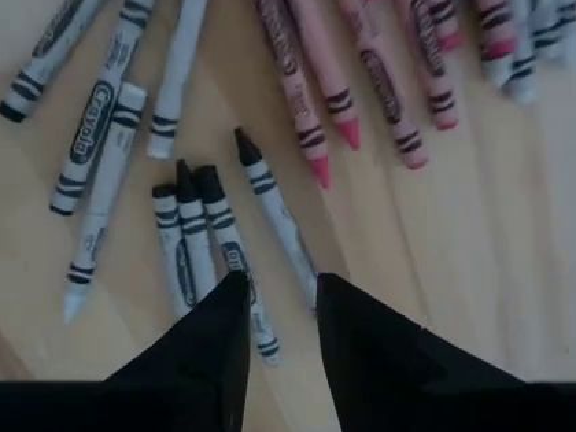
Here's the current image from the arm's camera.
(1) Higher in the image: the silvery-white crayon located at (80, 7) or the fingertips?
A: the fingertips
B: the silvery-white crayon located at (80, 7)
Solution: B
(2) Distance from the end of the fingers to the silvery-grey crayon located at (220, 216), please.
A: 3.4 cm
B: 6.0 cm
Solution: B
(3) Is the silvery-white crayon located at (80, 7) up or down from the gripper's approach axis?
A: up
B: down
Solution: A
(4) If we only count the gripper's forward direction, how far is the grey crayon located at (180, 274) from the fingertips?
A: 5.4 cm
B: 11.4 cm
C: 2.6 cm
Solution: A
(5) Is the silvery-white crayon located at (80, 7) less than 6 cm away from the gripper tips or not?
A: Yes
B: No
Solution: B
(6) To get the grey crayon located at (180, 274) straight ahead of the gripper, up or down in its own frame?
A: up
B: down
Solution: B
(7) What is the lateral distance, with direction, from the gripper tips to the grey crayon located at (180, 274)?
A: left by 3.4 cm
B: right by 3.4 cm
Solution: A
